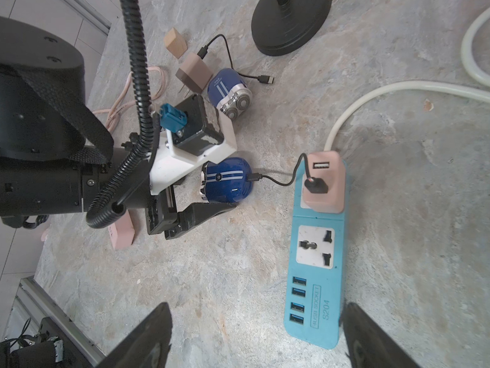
How far should I advance the hand so its fingertips are level with the teal plastic power strip near (319, 269)? Report lengths in m. Roughly is fine.
roughly 0.08 m
The teal plastic power strip near (319, 269) right of the gripper?
yes
